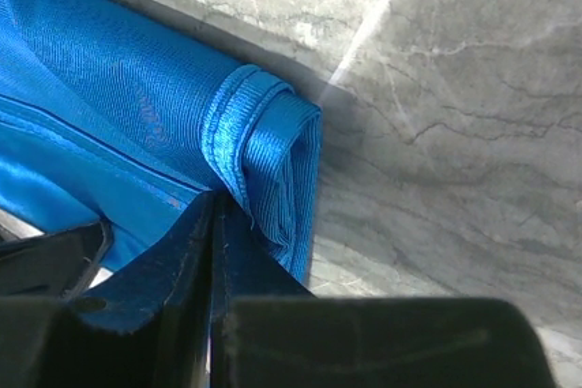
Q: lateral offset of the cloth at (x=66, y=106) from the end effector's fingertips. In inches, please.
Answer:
Left: 1.7 inches
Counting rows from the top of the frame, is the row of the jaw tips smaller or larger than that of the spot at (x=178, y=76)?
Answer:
Larger
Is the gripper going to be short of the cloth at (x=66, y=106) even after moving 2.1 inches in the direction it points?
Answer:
No
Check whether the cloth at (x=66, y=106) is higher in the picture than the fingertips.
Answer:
Yes
